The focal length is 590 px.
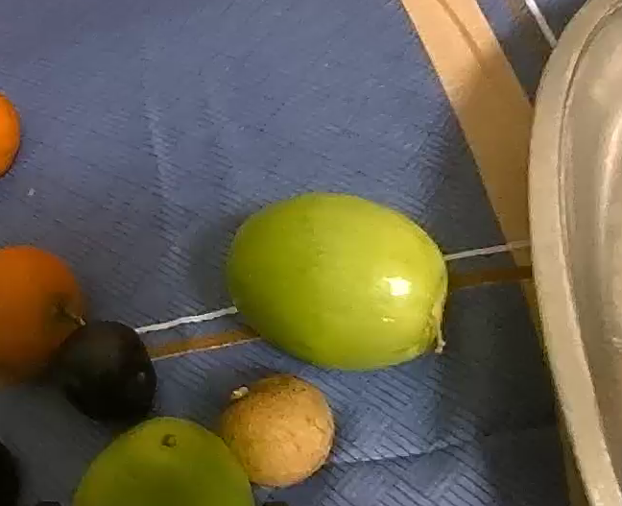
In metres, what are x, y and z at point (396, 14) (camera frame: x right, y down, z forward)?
(0.033, -0.081, 0.190)

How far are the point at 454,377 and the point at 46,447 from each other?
11.0 centimetres

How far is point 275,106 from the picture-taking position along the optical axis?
181mm

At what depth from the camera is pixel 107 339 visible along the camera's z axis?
0.134 meters

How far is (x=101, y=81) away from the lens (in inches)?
8.00

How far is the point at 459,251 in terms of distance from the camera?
0.152 m

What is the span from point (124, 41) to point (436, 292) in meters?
0.158

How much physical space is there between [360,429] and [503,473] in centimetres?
3.6

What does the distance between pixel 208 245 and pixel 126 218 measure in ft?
0.099

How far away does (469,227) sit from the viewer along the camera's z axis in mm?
154

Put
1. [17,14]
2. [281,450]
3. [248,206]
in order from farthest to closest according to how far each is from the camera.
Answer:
[17,14], [248,206], [281,450]

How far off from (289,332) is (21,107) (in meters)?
0.155

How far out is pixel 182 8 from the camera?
21.3 centimetres

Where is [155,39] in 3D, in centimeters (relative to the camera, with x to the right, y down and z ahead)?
(-5.4, -8.2, 20.8)

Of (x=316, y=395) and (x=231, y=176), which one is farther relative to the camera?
(x=231, y=176)

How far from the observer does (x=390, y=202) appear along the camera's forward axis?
161mm

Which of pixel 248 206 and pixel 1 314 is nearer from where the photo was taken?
pixel 1 314

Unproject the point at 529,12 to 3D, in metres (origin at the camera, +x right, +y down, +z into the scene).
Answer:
(0.079, -0.084, 0.184)

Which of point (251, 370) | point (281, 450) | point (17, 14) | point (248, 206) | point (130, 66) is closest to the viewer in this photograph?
point (281, 450)

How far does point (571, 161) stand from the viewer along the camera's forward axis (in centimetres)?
13.2

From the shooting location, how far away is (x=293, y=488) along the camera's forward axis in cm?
13.0

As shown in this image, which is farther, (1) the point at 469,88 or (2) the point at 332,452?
(1) the point at 469,88
